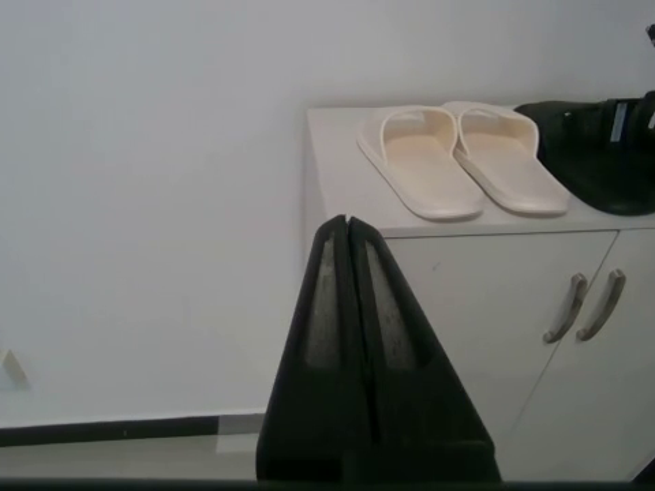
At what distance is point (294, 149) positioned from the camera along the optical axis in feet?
1.662

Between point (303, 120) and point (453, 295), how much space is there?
0.861 feet

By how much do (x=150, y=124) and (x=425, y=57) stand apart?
303 millimetres

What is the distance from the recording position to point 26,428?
0.720m

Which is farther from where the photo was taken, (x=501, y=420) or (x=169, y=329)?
(x=169, y=329)

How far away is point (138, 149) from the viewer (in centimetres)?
48.2

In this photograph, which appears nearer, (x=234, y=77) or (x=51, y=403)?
(x=234, y=77)

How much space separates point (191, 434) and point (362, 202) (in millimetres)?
665

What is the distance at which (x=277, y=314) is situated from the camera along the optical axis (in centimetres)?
64.7

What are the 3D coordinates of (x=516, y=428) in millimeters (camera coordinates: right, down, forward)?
(207, 201, 484)

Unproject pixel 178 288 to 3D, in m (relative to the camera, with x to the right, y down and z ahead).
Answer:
(-0.207, 0.059, 0.598)

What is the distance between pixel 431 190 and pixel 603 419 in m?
0.372

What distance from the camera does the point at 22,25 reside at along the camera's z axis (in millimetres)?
400

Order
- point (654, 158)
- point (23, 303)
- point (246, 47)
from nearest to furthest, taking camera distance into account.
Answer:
point (654, 158), point (246, 47), point (23, 303)

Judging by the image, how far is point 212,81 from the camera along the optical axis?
1.489 feet

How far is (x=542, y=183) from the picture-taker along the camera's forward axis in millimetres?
330

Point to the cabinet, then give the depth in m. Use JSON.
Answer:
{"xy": [449, 300], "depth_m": 0.342}

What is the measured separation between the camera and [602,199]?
32.8cm
